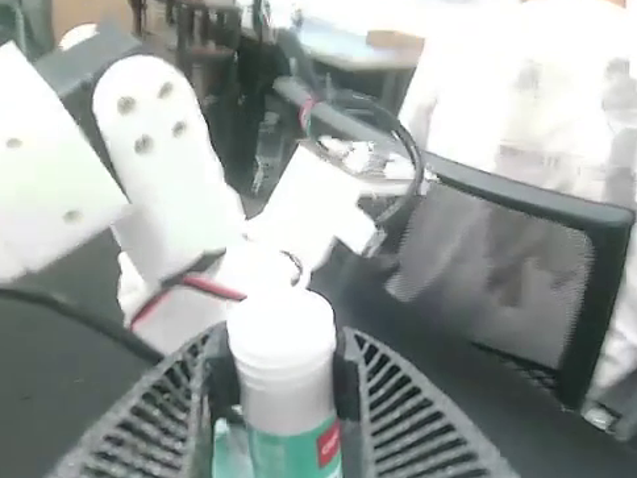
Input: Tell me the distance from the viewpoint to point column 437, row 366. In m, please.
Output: Point column 437, row 366 sits about 0.543 m away.
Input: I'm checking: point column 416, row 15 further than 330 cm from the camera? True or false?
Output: False.
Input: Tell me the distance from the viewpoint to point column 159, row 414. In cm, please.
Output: Depth: 9.7 cm.
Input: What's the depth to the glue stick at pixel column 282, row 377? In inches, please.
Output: Close to 4.5 in.
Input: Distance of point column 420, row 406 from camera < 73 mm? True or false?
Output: False.
